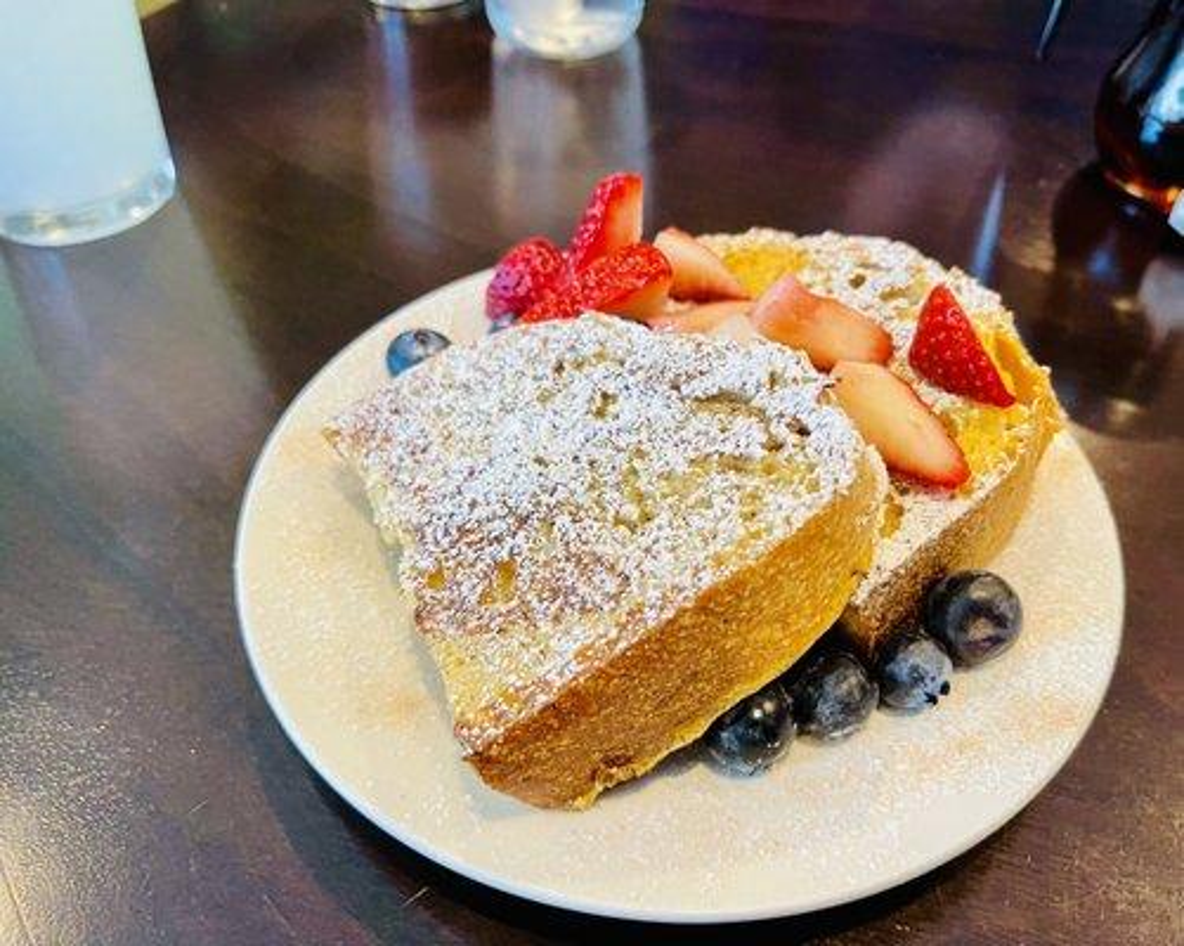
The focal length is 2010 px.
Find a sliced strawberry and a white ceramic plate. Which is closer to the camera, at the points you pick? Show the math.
Sliced strawberry: at (613, 287), depth ≈ 48.3 cm
White ceramic plate: at (681, 807), depth ≈ 40.9 cm
Depths: 40.9 < 48.3
Closer: white ceramic plate
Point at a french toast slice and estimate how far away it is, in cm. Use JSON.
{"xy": [610, 538], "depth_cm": 41.4}
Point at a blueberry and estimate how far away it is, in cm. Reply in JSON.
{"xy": [972, 616], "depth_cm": 42.8}
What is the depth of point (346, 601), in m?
0.448
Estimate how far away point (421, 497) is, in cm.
43.7
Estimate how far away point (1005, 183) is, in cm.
65.0
